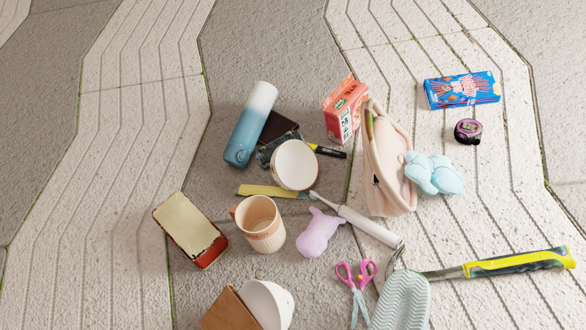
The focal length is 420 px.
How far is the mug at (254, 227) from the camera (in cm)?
84.6
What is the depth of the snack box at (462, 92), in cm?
99.3
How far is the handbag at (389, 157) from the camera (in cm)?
81.0
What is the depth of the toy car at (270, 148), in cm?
98.2
